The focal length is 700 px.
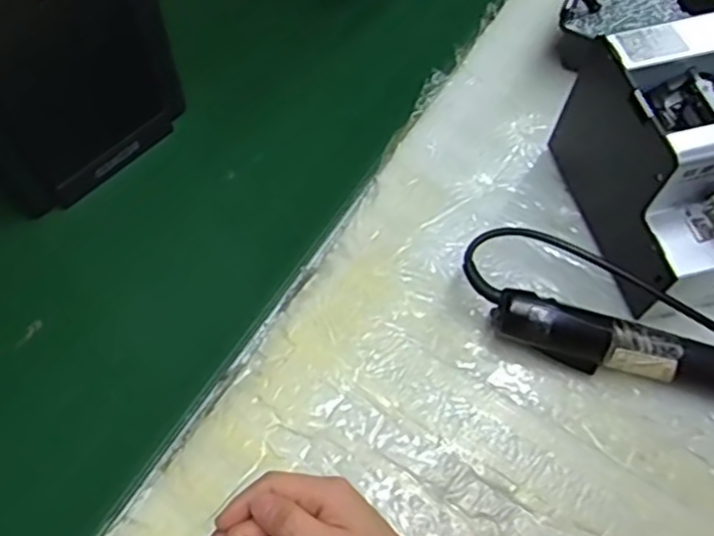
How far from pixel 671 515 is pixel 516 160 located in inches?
12.40

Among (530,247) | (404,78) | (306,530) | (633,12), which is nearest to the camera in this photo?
(306,530)

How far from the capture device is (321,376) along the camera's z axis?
1.787ft

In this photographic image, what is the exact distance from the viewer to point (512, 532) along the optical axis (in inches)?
19.65

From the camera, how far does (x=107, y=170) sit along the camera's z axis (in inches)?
25.85

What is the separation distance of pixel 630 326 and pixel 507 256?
0.11 m

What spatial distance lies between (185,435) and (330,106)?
0.68 meters

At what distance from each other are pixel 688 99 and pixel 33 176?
54.1 centimetres

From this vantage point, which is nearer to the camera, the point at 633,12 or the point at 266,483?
the point at 266,483

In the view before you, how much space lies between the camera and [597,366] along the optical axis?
54.1cm

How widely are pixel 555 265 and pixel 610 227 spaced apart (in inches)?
2.08

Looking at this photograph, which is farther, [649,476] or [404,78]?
[404,78]

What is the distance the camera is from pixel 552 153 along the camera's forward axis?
64.5cm

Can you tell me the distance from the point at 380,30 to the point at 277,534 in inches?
29.57

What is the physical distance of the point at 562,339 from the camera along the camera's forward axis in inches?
20.98

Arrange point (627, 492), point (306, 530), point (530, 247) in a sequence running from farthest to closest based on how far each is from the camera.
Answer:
point (530, 247), point (627, 492), point (306, 530)

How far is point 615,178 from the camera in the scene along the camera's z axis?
557 mm

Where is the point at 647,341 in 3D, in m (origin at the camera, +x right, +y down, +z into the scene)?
(0.212, 0.053, 0.530)

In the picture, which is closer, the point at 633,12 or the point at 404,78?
the point at 633,12

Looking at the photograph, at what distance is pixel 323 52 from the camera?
1036 mm

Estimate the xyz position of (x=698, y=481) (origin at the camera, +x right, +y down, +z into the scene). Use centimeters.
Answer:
(24.2, 15.1, 51.8)

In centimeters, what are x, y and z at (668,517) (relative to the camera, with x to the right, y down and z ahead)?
(21.6, 17.3, 50.7)

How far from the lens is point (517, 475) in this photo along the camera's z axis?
515 mm
